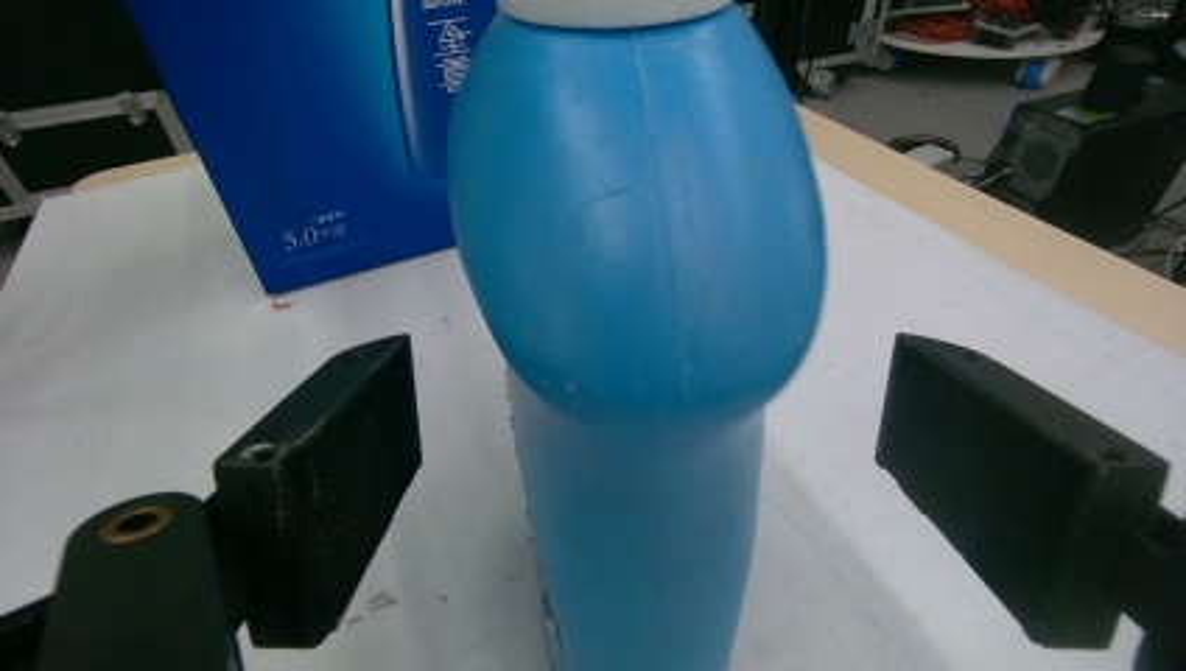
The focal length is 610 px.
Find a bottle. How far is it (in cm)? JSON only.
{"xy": [636, 197], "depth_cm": 6.8}
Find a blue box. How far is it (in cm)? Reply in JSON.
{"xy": [311, 82], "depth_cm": 27.6}
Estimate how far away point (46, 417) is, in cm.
26.9
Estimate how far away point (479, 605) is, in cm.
19.6
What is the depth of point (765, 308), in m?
0.070
